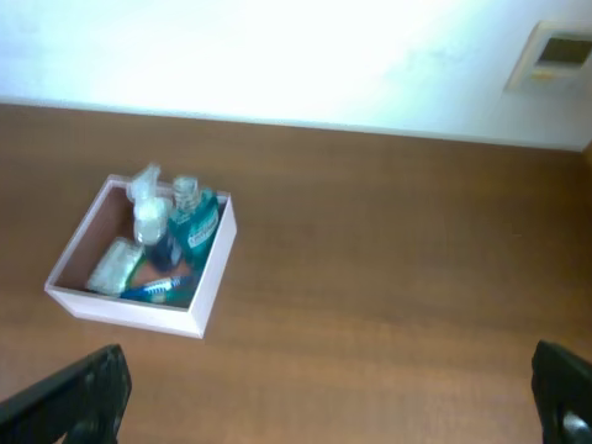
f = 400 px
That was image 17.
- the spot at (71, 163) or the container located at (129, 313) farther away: the spot at (71, 163)
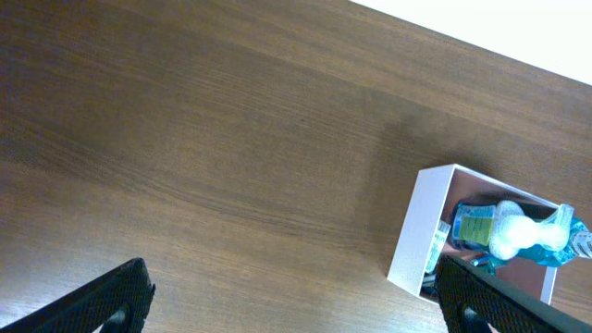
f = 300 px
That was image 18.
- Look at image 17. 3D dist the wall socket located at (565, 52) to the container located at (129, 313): 81.4 cm
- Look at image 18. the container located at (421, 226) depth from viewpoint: 44.0 cm
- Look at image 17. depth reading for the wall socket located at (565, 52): 65.9 cm
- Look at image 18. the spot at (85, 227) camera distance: 43.5 cm
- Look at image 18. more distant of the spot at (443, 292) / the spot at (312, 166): the spot at (312, 166)
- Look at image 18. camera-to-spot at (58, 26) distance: 46.7 cm
